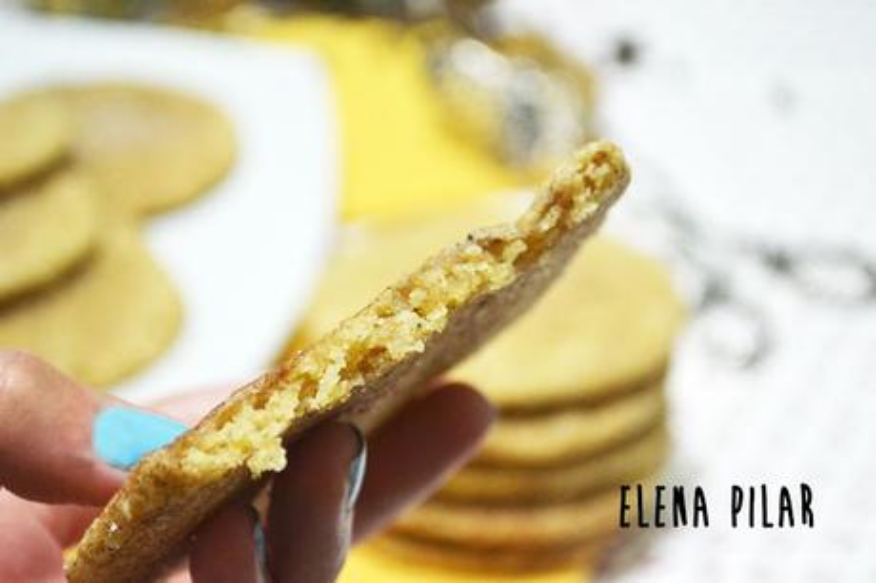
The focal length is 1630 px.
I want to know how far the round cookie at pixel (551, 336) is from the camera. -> Approx. 29 cm
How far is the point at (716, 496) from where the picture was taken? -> Approx. 30 cm
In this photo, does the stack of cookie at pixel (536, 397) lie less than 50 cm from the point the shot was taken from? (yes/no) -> Yes
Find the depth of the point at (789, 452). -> Approx. 31 cm
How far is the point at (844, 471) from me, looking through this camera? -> Approx. 30 cm
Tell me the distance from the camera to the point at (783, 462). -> Approx. 30 cm
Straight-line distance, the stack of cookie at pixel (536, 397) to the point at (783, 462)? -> Approx. 6 cm
